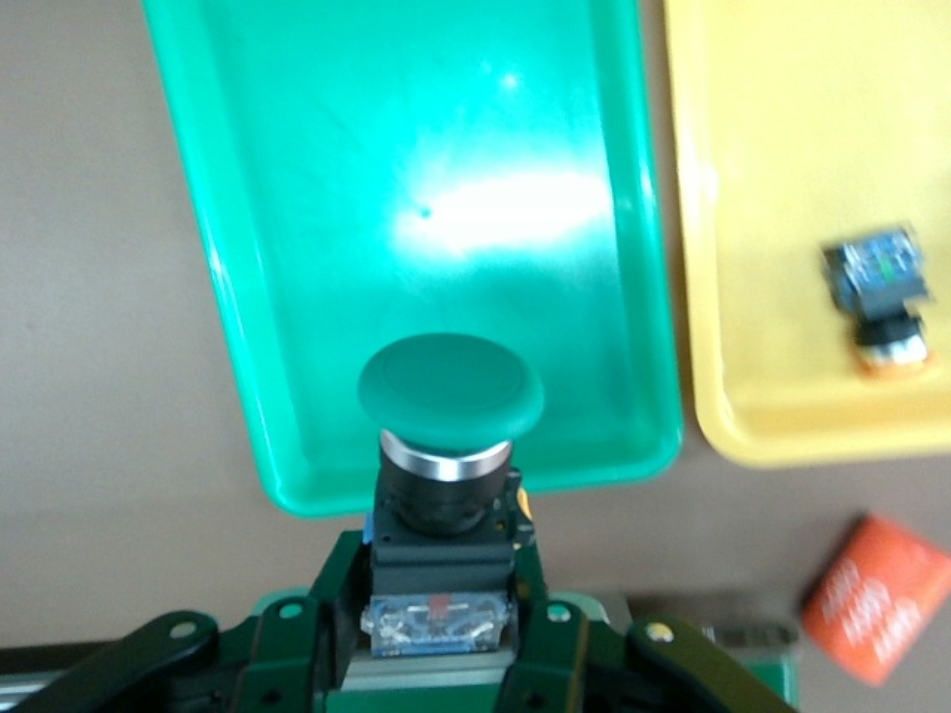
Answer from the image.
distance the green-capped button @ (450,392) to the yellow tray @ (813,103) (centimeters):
29.2
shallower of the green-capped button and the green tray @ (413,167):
green-capped button
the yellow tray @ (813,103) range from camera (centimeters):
30.2
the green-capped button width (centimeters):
4.1
